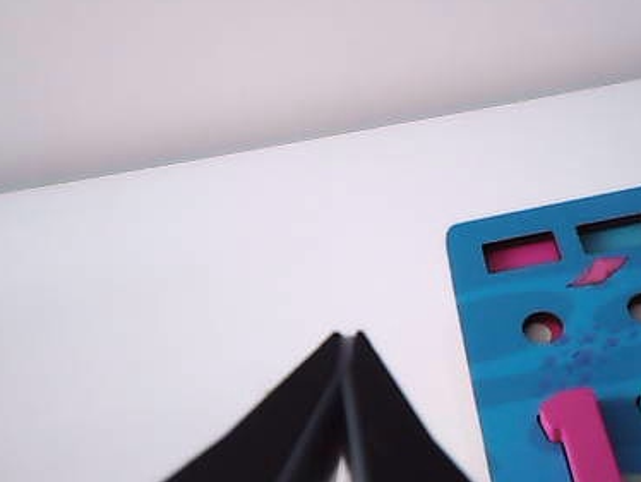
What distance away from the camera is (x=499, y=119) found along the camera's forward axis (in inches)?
20.24

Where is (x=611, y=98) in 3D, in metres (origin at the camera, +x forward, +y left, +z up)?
(0.510, -0.196, 0.096)

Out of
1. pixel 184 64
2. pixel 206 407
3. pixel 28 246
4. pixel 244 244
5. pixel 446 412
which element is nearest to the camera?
pixel 446 412

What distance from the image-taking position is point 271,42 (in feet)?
1.731

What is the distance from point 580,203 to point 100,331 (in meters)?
0.250

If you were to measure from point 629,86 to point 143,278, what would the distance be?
0.344 meters

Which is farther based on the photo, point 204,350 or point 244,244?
point 244,244

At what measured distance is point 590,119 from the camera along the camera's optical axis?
486mm

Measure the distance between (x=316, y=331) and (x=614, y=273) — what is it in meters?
0.151

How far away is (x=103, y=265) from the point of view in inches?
17.98

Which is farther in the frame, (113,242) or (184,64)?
(184,64)

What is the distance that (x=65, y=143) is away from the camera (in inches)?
22.55

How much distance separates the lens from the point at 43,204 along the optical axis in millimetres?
539

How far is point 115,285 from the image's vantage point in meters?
0.436

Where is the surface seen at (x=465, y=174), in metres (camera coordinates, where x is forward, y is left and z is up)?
(0.458, -0.087, 0.040)

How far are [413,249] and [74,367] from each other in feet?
0.577

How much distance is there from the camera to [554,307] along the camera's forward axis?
0.245 metres

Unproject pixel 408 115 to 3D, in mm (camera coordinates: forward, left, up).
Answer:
(556, -64, 91)

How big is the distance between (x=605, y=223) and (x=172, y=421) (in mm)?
194

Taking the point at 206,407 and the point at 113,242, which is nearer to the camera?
the point at 206,407

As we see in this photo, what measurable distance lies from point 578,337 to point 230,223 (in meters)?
0.269

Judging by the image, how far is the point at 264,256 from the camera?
16.77 inches

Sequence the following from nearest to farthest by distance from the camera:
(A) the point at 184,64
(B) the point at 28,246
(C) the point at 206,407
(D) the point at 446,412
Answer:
(D) the point at 446,412, (C) the point at 206,407, (B) the point at 28,246, (A) the point at 184,64
